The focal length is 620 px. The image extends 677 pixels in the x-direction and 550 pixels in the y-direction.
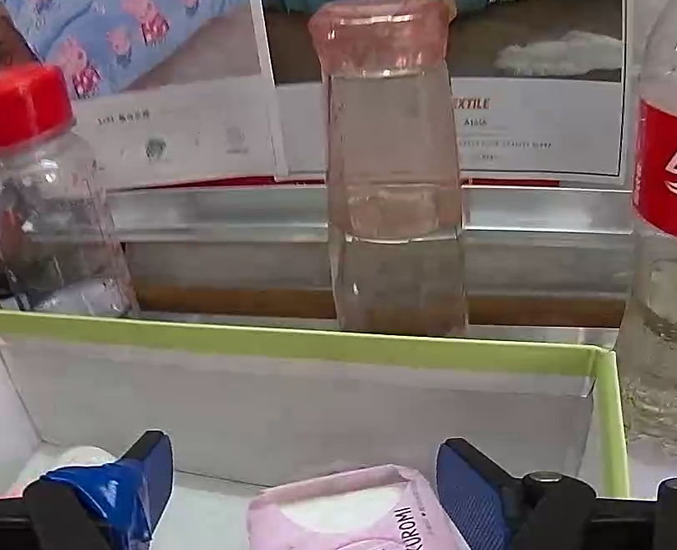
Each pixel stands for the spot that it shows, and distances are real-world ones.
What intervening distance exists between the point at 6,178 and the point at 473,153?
25.0 centimetres

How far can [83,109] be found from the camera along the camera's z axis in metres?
0.362

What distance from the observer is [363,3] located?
0.212 m

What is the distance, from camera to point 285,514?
8.44 inches

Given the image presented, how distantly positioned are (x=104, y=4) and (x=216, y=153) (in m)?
0.115

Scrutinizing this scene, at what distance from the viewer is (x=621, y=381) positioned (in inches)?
10.50

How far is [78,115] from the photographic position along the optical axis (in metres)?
0.364

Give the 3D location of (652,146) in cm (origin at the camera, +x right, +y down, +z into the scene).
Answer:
(11.4, -4.7, 20.3)

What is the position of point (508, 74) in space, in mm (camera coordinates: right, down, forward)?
(93, -109, 319)

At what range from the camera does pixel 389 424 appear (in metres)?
0.232

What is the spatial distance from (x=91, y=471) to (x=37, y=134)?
0.700ft

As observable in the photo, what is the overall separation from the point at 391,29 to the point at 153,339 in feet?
0.492

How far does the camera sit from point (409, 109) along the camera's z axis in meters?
0.223

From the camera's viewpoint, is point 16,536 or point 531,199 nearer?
point 16,536

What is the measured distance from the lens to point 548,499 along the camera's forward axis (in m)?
0.085

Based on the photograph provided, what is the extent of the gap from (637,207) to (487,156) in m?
0.132

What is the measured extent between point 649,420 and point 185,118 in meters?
0.301

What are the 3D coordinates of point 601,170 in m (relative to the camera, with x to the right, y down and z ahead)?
(0.151, -0.061, 0.334)

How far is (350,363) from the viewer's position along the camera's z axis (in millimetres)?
224

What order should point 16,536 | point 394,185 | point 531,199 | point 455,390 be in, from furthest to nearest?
point 531,199, point 394,185, point 455,390, point 16,536

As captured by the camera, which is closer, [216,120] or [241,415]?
[241,415]

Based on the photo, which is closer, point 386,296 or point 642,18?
point 386,296

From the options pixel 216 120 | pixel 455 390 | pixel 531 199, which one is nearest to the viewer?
pixel 455 390
